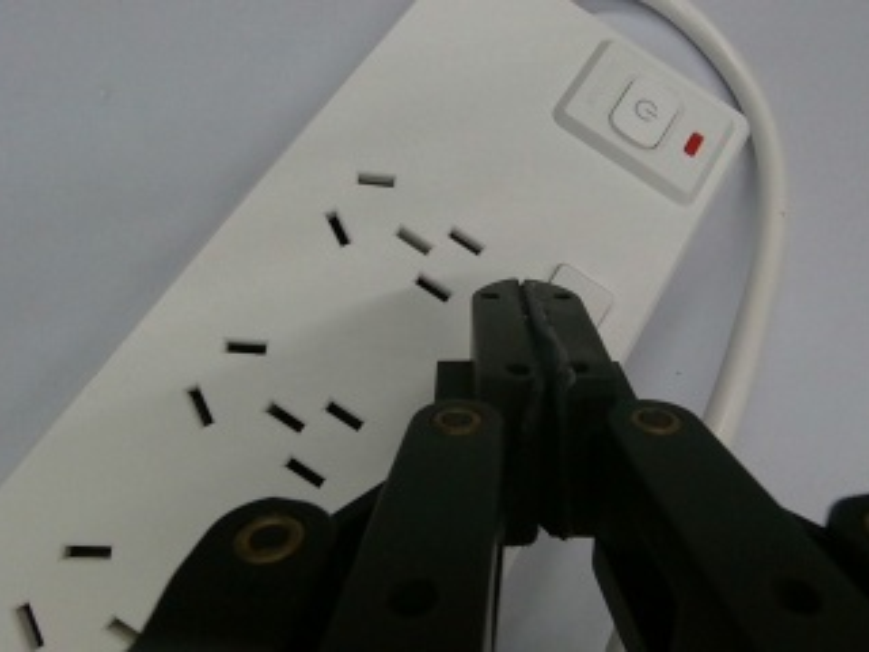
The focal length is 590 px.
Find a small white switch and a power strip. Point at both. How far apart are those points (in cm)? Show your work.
Small white switch: pixel (647, 110), depth ≈ 13.8 cm
Power strip: pixel (511, 153), depth ≈ 13.3 cm
Offset across the image ≈ 3.4 cm
Depth offset = 13.8 - 13.3 = 0.5 cm
Straight-line distance = √(offset across the image² + depth offset²) = √(3.4² + 0.5²) = 3.4 cm
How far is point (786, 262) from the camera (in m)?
0.165
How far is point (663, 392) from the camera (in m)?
0.150
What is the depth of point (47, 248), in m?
0.136
